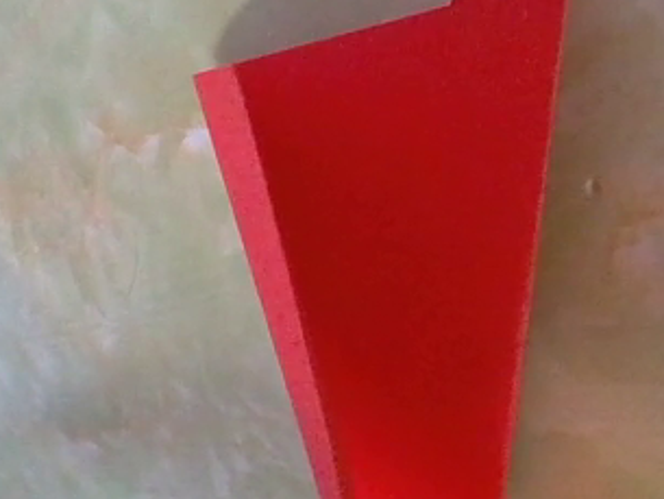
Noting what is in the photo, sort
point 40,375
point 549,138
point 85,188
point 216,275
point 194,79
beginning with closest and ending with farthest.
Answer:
point 549,138 < point 194,79 < point 216,275 < point 85,188 < point 40,375

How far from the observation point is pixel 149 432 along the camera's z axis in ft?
0.79

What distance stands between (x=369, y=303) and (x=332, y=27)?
45 millimetres

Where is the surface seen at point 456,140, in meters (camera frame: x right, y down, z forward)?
(0.016, -0.014, 0.106)

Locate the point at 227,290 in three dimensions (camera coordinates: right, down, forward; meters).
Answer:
(-0.022, 0.009, 0.181)

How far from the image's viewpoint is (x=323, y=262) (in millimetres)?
117

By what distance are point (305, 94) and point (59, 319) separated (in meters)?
0.17

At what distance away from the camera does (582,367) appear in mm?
119

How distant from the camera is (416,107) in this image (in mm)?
107

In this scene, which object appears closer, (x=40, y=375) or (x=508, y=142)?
(x=508, y=142)

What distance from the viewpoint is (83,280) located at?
9.27 inches

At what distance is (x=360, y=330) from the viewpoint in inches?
4.64

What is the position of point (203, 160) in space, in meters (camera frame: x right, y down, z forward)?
(-0.026, -0.018, 0.170)

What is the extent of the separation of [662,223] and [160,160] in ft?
0.37

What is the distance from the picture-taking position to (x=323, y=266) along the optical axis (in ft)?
0.38

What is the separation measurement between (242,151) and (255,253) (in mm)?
22

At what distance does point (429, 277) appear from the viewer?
0.371ft

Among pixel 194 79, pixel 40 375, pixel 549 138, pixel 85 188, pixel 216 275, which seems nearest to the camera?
pixel 549 138

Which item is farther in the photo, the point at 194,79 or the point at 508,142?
the point at 194,79

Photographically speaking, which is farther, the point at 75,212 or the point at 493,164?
the point at 75,212

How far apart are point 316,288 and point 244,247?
0.06 meters

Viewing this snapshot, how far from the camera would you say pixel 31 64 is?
21.2 centimetres

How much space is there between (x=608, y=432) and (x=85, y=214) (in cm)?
14.7
